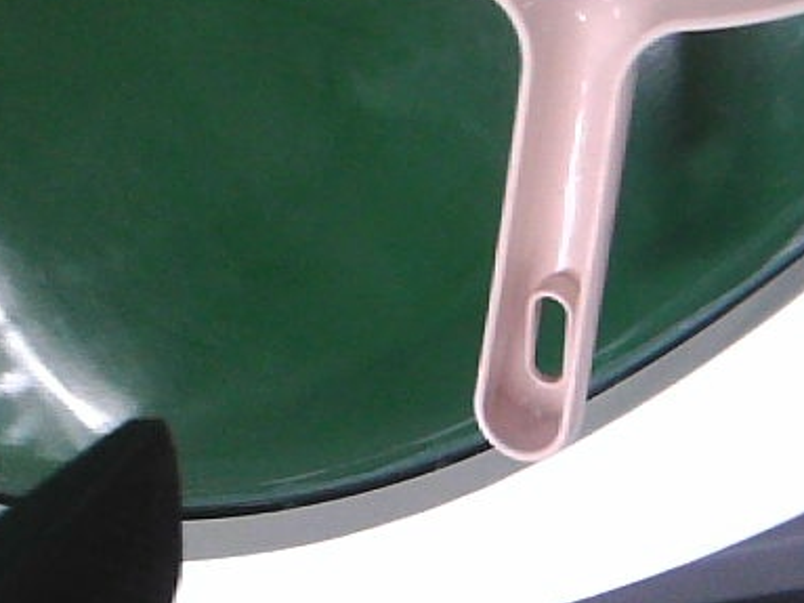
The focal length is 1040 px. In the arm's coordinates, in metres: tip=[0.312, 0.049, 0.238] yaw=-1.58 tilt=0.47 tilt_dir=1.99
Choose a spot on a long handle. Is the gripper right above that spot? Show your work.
Long handle: at (563, 188)
Where the gripper would land: (791, 25)
Error right in the picture ≈ -0.050 m
Error up in the picture ≈ -0.048 m
Picture right, in the arm's axes = (cos(yaw), sin(yaw)) = (cos(-1.58), sin(-1.58)) = (-0.009, -1.000)
Picture up, in the arm's axes = (-sin(yaw), cos(yaw)) = (1.000, -0.009)
Move = error right × picture right + error up × picture up = -0.050 × (-0.009, -1.000) + (-0.048) × (1.000, -0.009) = (-0.048, 0.050) m
New position = tip + move = (0.312, 0.049) + (-0.048, 0.050) = (0.264, 0.099) m
Distance to move = √((-0.048)² + 0.050²) = 0.069 m
Lined up (within 0.02 m)? 0.069 ≥ 0.02, so no
